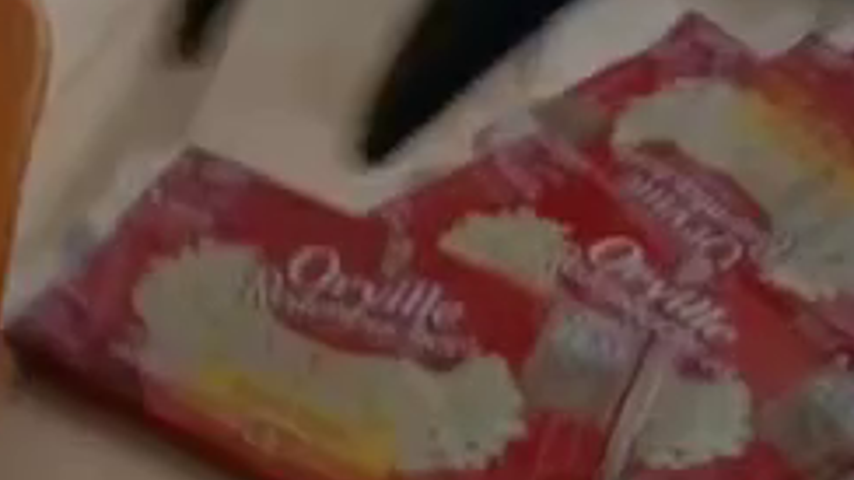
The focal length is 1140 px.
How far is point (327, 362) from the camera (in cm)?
31.1
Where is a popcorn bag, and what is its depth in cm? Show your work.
Pixel: (358, 366)
Edges: (81, 255), (596, 476)
Span in pixels = sqrt((596 - 81)^2 + (476 - 255)^2) = 560 px
Real span: about 15.7 cm
Depth = focal length * real span / span in pixels = 1140 * 15.7 / 560 = 32.0 cm
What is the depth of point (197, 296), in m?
0.323
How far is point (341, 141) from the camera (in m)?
0.415
